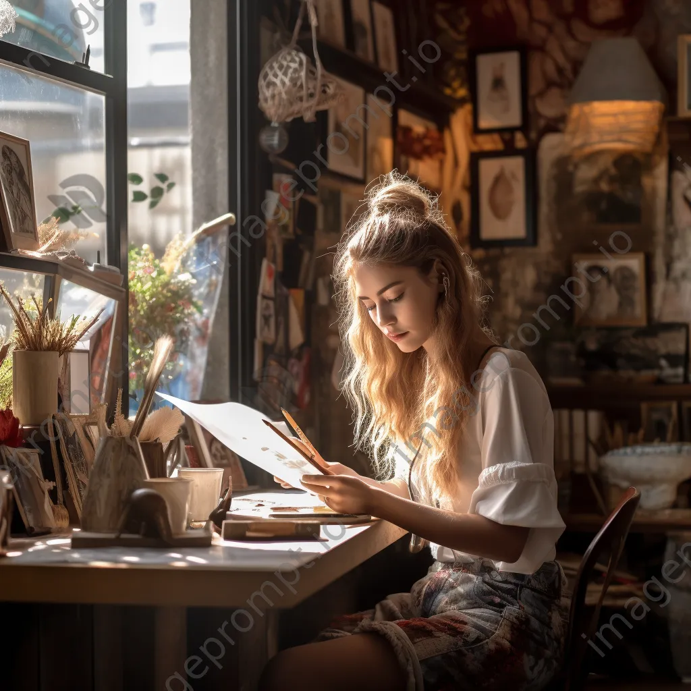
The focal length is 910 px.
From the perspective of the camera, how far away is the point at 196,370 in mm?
2797

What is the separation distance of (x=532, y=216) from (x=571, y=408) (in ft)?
2.85

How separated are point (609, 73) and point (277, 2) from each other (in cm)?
156

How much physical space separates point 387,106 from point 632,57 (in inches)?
42.2

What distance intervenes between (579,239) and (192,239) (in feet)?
6.62

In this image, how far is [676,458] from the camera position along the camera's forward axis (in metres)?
3.58

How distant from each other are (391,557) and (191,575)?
7.07 ft

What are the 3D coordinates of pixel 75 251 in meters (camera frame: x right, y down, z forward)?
(-0.63, -0.22, 2.12)

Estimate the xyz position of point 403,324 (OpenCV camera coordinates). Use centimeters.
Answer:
(11, -4, 175)

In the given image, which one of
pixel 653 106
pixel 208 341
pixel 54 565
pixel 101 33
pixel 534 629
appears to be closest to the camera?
pixel 54 565

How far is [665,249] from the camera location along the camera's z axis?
3910 mm

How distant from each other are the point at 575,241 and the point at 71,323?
2.71 metres

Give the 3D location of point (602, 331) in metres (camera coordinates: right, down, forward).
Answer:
(1.13, -0.06, 3.98)

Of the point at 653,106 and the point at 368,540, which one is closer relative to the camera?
the point at 368,540

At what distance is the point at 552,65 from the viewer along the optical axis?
4.04 m

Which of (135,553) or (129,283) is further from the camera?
(129,283)

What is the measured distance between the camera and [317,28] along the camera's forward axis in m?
3.13

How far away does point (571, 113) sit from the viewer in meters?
3.98

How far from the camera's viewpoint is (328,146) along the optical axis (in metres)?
3.29

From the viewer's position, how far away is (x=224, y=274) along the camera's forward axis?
2.83 meters

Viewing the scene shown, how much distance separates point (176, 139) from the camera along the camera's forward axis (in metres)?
2.74

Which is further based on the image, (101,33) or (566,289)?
(566,289)

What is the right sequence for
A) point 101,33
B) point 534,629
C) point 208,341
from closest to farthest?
point 534,629
point 101,33
point 208,341
